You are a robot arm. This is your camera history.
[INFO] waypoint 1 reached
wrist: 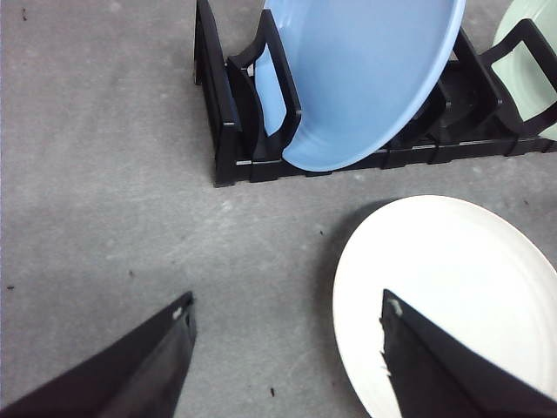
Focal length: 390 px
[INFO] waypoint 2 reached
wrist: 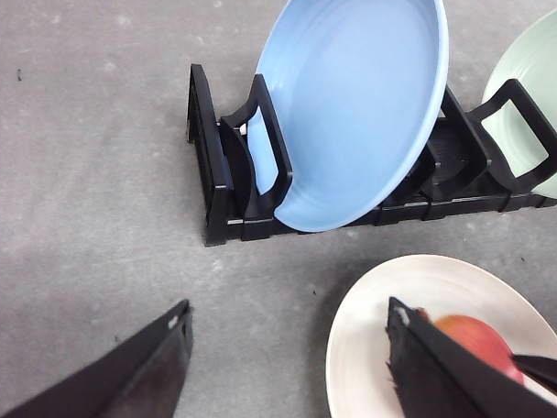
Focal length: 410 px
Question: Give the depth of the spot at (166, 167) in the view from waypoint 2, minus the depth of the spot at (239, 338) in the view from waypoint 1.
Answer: 9.4 cm.

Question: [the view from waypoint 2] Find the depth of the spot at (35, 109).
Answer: 37.1 cm.

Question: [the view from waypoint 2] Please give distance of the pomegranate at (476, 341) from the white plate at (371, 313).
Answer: 7.6 cm.

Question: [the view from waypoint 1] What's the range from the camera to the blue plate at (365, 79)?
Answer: 28.2 cm.

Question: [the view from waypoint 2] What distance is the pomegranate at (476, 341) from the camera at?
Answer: 28.2 cm.

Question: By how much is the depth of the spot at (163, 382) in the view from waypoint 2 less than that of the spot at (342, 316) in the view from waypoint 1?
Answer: 17.9 cm.

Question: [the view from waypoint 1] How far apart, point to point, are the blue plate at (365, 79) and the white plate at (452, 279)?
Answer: 17.8 cm.

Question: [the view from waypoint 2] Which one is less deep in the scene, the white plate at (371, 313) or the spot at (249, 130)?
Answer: The white plate at (371, 313).

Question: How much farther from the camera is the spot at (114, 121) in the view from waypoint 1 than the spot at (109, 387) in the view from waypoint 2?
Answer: 24.7 cm.

